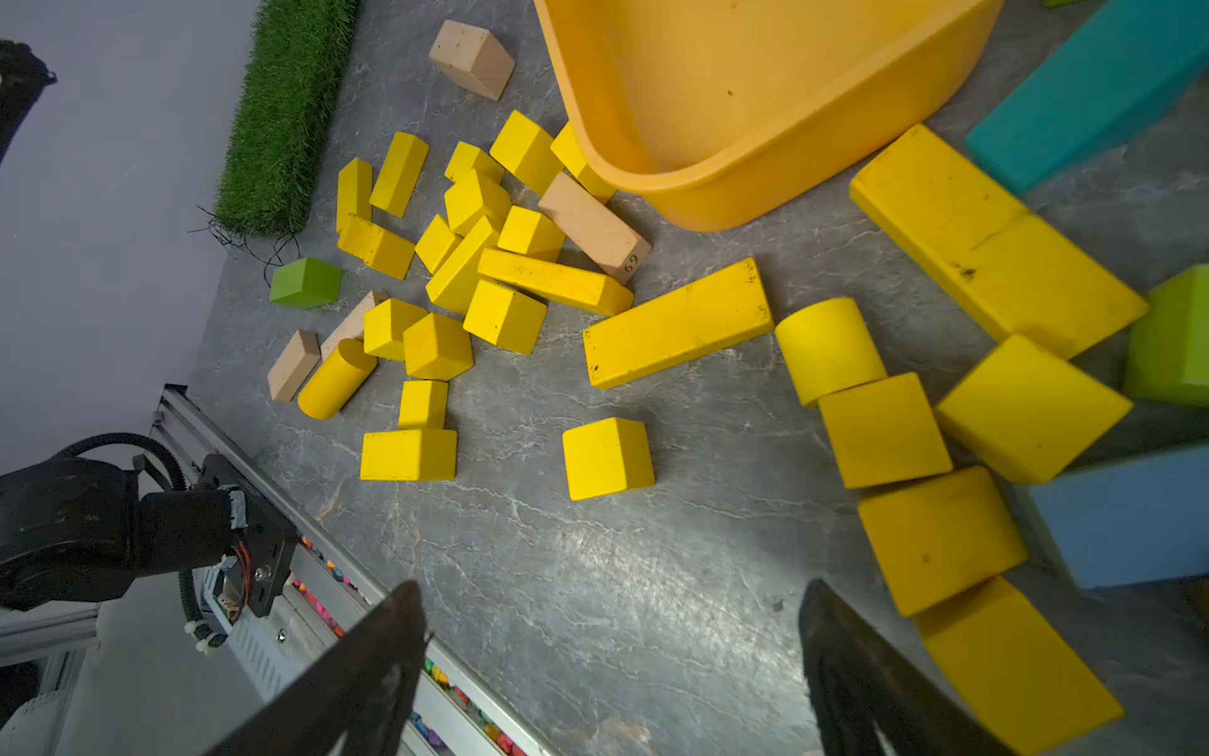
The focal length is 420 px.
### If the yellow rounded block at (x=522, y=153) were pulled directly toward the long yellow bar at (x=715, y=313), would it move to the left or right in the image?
right

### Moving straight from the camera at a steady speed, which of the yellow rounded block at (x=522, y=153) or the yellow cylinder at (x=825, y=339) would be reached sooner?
the yellow cylinder

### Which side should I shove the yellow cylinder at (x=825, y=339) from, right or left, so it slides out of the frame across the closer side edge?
left

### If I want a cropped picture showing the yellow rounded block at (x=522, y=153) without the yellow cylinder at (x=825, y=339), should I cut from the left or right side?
right

